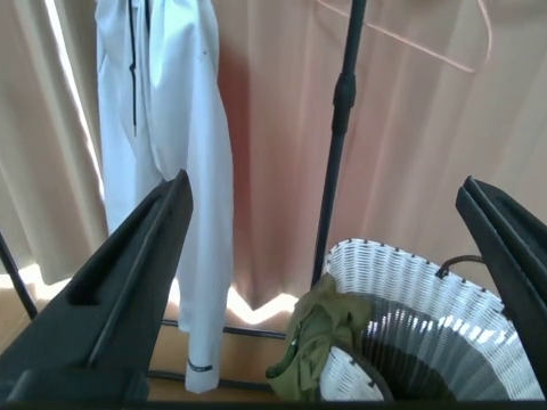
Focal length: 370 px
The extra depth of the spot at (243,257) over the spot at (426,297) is 27 centimetres.
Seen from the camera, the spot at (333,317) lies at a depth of 59 centimetres.
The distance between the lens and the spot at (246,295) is 116 centimetres.
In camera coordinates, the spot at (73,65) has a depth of 74 centimetres.
